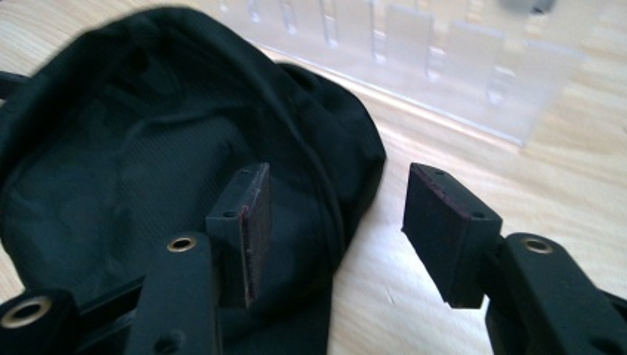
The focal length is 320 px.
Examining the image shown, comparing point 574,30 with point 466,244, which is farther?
point 574,30

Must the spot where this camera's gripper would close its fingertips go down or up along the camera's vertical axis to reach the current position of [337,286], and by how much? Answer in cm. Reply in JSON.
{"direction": "down", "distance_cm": 5.3}

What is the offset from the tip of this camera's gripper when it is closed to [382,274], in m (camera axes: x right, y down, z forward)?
(0.029, 0.047, 0.064)

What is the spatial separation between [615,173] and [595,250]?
0.182ft

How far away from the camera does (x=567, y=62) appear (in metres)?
0.158

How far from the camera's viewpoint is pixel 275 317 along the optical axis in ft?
0.504

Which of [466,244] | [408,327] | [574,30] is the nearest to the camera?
[466,244]

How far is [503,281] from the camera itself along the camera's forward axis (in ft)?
0.219

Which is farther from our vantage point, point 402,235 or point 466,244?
point 402,235

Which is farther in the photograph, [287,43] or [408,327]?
[287,43]

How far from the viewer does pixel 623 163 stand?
0.637ft

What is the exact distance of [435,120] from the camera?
22.8cm

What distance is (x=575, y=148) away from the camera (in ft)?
0.665

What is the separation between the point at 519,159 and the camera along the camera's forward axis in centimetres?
20.3

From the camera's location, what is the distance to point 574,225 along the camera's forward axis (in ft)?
0.583

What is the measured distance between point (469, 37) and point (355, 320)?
16.6cm

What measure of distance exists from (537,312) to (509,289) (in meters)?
0.012

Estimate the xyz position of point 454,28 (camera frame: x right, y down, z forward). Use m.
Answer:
(0.080, -0.083, 0.179)

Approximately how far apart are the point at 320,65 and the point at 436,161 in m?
0.129

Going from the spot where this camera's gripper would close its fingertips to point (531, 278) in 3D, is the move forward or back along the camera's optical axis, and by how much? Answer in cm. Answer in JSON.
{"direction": "back", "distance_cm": 5.5}

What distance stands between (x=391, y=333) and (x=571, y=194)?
0.441 feet

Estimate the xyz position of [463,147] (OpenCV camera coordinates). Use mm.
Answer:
(100, -20, 213)

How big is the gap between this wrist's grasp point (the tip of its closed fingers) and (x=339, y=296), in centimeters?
8.3

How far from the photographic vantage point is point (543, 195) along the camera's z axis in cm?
18.9

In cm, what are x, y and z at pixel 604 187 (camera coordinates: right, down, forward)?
(17.1, 0.6, 18.8)

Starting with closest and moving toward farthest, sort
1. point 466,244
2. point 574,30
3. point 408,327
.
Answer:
1. point 466,244
2. point 408,327
3. point 574,30

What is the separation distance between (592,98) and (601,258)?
0.120 metres
